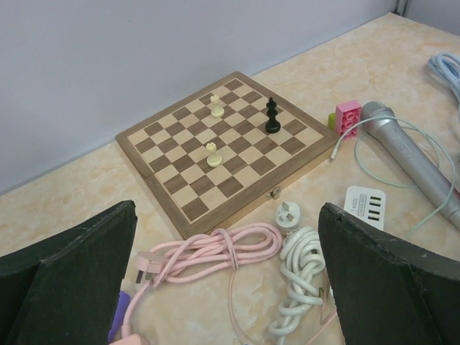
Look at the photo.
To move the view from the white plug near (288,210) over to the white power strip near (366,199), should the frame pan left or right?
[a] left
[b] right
b
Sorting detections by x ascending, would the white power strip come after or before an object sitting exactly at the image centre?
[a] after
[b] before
a
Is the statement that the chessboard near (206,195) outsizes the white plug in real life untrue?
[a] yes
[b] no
b
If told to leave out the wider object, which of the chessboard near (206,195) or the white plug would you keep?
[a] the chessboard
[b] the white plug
b
